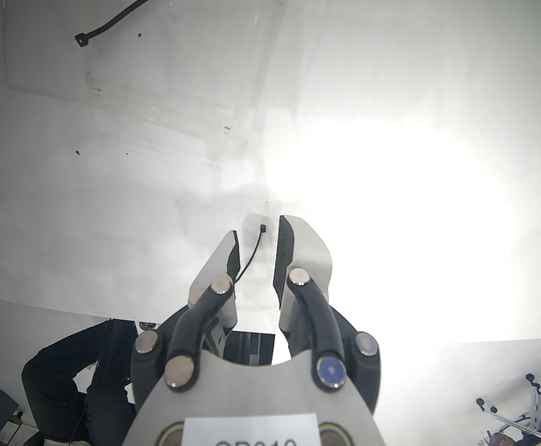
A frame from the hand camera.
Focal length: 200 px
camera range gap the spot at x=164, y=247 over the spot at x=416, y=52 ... 2.4 inches
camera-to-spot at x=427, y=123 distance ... 4.4 inches
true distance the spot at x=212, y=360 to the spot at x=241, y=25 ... 5.7 inches
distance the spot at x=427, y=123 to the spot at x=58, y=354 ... 38.8 inches
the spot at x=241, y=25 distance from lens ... 3.7 inches
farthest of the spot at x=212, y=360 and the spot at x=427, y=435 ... the spot at x=427, y=435
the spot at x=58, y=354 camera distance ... 23.2 inches
